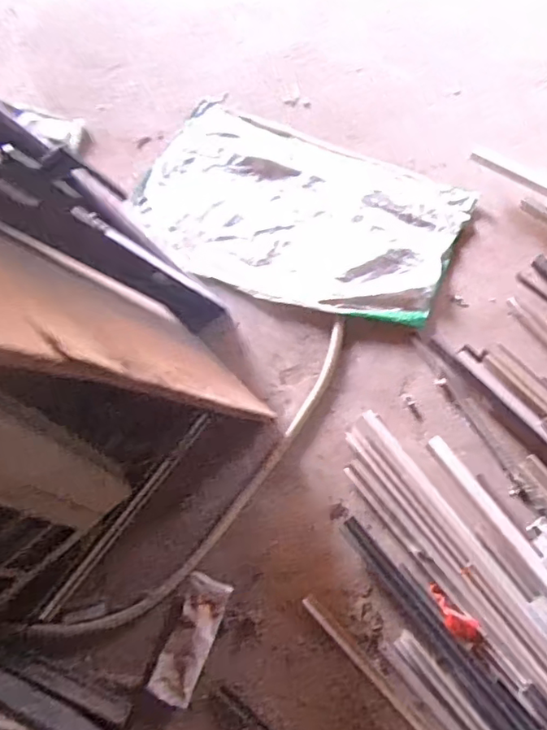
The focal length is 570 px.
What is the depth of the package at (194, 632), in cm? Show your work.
Endpoints: (214, 578), (163, 702)
Real size ≈ 22.2 cm
Apparent size = √((214 − 163)² + (702 − 578)²) = 134 px
Depth = focal length × real size ÷ apparent size = 570 × 22.2 ÷ 134 = 94.4 cm
